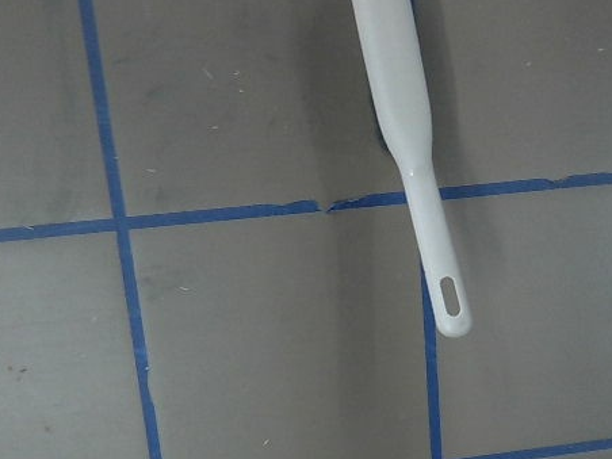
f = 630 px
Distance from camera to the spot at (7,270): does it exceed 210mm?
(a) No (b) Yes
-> b
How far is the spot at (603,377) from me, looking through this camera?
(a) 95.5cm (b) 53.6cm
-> b
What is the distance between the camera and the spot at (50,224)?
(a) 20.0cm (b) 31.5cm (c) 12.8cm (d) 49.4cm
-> d
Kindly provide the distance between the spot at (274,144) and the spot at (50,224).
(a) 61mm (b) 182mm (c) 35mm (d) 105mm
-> b
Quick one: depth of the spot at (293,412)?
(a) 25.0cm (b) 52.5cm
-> b
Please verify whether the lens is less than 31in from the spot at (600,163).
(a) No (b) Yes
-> b
